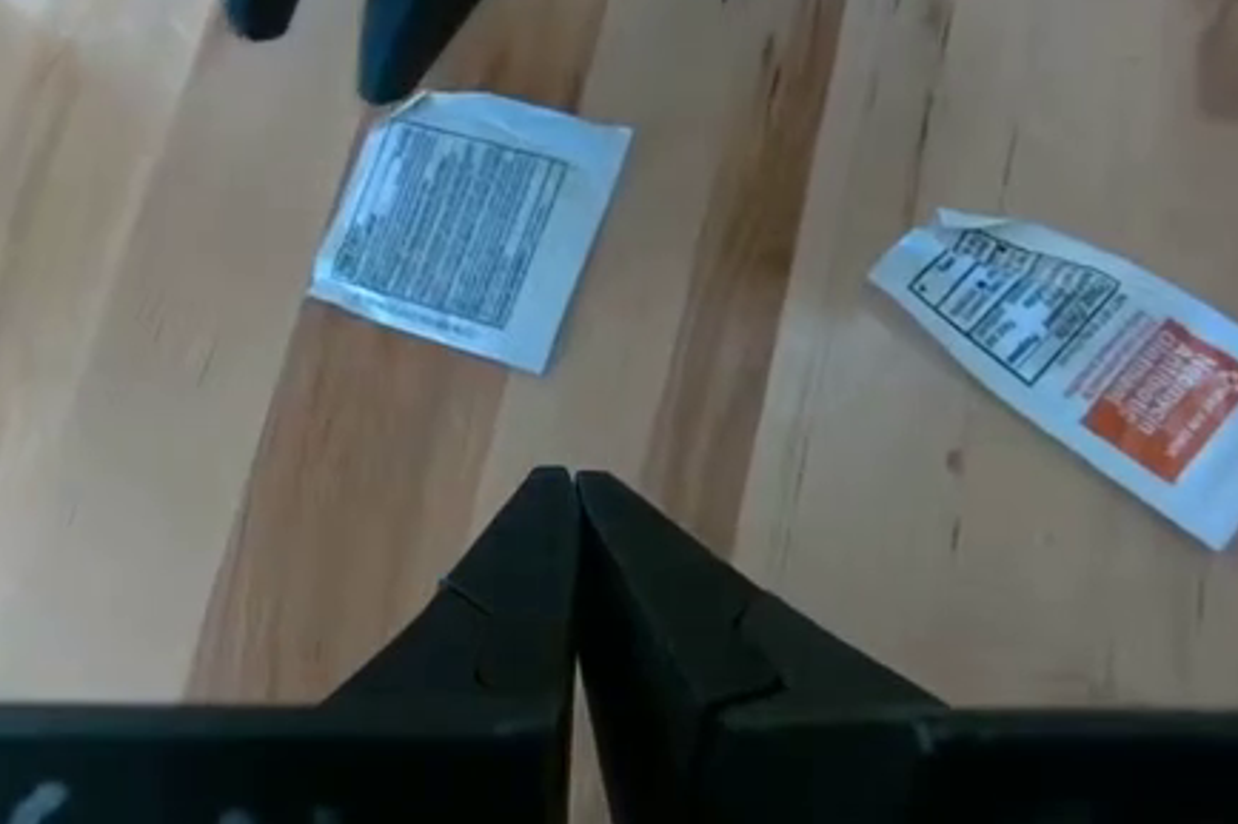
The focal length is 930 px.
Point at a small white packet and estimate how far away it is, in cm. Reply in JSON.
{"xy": [1156, 386], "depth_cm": 14.1}
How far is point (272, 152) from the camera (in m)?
0.190
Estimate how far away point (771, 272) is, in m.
0.160
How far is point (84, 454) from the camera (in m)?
0.183
